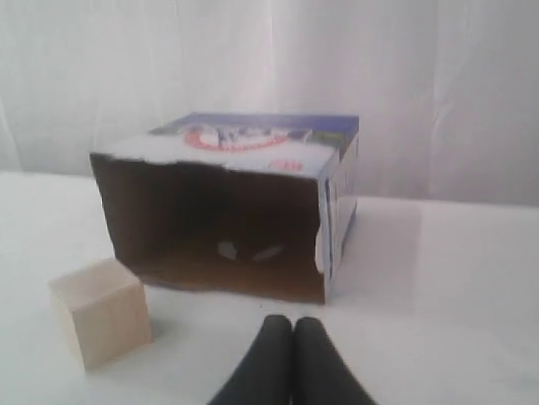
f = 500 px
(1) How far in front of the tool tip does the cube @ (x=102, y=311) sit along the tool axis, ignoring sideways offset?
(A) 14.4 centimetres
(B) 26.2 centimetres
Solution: (B) 26.2 centimetres
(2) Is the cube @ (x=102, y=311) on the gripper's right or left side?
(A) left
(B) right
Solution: (A) left
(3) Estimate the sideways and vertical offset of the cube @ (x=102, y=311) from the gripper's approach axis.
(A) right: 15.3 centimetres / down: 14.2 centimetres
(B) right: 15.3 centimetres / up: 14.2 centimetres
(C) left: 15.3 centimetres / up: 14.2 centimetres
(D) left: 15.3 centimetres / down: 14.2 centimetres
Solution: (D) left: 15.3 centimetres / down: 14.2 centimetres
